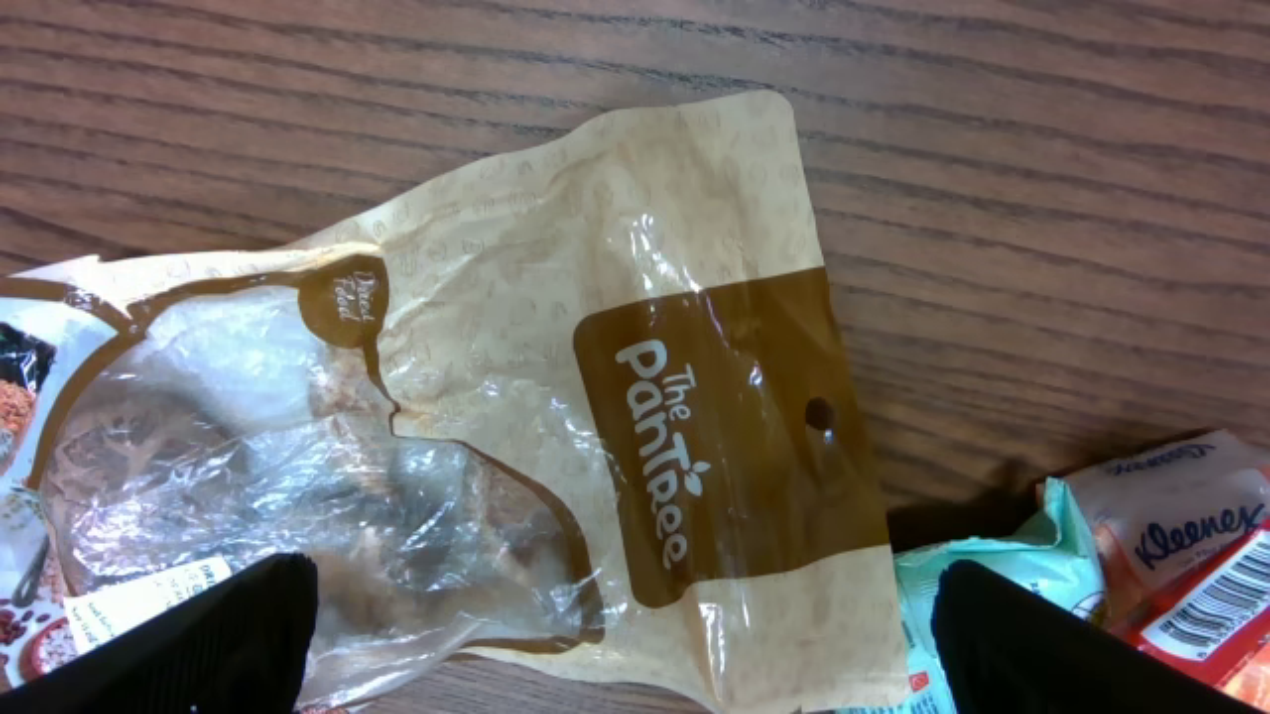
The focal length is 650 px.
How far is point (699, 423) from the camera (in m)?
0.15
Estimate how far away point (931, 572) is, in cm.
15.6
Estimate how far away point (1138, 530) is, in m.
0.15
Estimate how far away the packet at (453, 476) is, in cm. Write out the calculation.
Physical size ≈ 19.7 cm
Endpoints: (65, 566), (850, 385)
Size in the image = √((850 − 65)² + (566 − 385)²) = 806 px
Depth = focal length × physical size / size in the image = 650 × 19.7 / 806 = 15.9 cm
